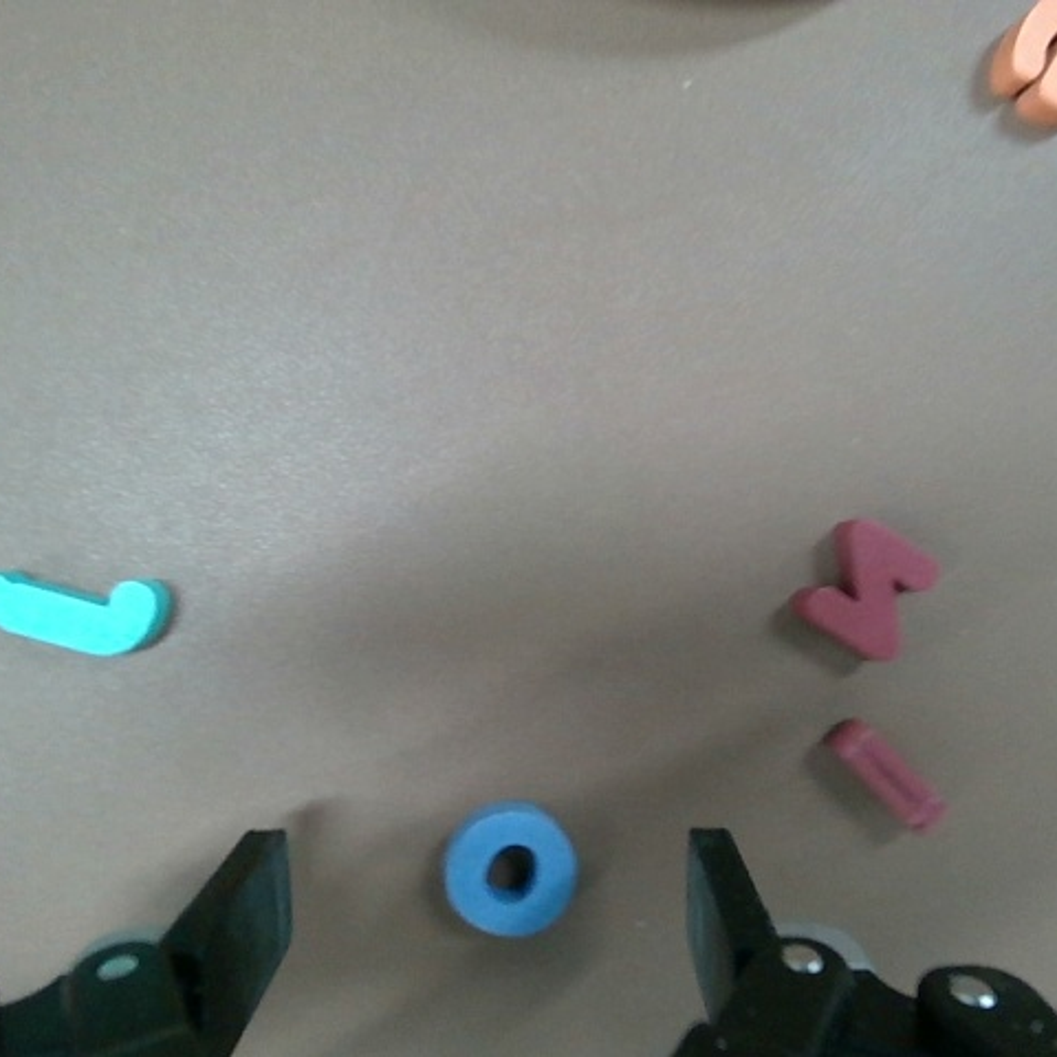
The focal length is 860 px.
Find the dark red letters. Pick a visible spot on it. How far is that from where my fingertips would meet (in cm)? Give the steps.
Where the fingertips would meet: at (488, 861), depth ≈ 16.4 cm
Dark red letters: at (868, 591), depth ≈ 17.6 cm
Forward = object depth - fingertip depth = 17.6 - 16.4 = 1.2 cm
Right of the fingertips ≈ 7.8 cm
Down from the fingertips ≈ -5.1 cm
Total distance = √(forward² + right² + down²) = √(1.2² + 7.8² + (-5.1)²) = 9.4 cm
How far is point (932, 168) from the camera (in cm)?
18.6
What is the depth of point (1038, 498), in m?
0.190
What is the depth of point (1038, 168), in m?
0.190
